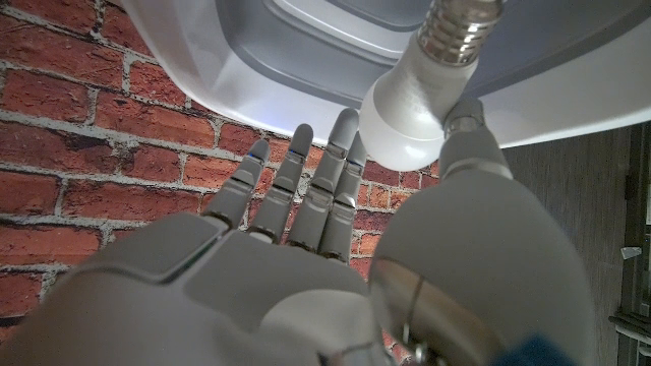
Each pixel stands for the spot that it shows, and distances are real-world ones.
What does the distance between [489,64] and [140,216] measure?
541 mm

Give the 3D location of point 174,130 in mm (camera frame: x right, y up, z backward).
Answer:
(-299, 108, -436)

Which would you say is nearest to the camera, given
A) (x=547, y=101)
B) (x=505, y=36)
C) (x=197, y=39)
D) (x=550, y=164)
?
(x=197, y=39)

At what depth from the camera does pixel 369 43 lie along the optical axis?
0.774 ft

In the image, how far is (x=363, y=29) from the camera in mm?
231

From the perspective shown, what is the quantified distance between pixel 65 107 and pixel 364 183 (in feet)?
2.05

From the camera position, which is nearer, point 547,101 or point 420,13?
point 547,101

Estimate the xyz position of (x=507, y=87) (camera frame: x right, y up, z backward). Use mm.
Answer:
(136, 73, -173)

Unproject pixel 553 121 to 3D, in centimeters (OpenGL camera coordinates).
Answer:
(14.5, 4.1, -14.6)

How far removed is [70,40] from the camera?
1.171ft

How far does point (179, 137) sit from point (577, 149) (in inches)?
81.18

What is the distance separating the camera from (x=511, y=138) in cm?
17.0

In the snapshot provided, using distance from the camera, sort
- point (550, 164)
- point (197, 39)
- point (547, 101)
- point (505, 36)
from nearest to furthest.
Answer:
point (197, 39), point (547, 101), point (505, 36), point (550, 164)

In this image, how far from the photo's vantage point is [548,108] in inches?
5.83

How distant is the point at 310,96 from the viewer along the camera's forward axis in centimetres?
22.7

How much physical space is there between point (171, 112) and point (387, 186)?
58.4 centimetres

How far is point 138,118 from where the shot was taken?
0.41m

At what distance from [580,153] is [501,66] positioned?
1.85 meters

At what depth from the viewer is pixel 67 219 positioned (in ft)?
1.20

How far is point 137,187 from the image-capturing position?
0.41 meters

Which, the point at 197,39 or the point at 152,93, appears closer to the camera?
the point at 197,39

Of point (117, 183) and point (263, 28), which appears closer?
point (263, 28)

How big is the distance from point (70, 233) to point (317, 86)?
45.9cm
